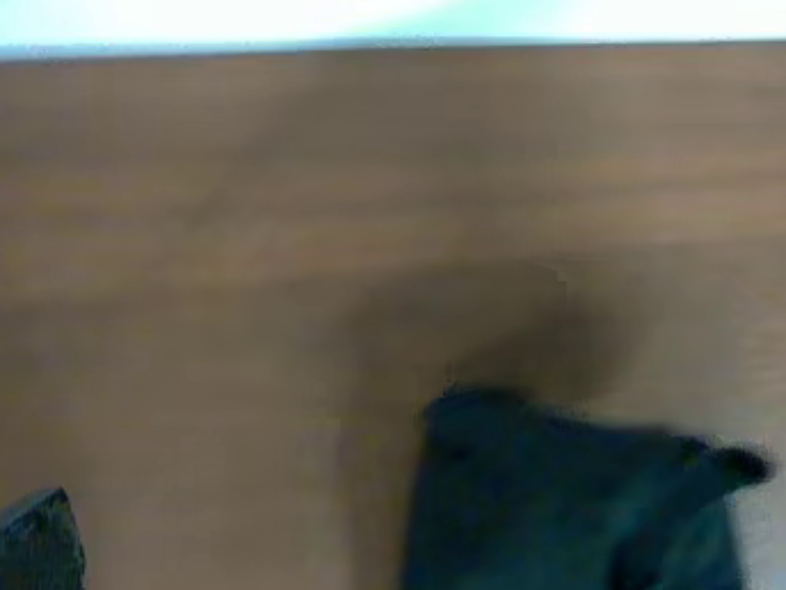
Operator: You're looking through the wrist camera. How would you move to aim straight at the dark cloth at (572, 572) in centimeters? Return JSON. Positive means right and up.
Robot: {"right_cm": 6.2, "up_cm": -22.2}
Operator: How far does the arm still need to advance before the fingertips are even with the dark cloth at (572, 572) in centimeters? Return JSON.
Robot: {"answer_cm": 18.6}
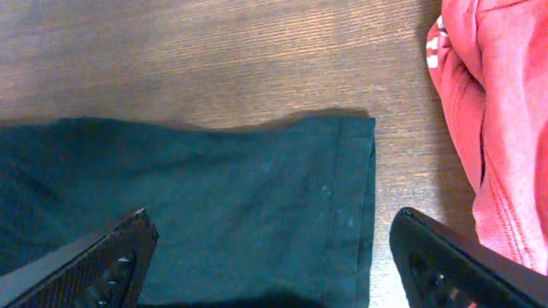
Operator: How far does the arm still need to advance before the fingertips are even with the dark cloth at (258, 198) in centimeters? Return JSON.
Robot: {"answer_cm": 11.9}
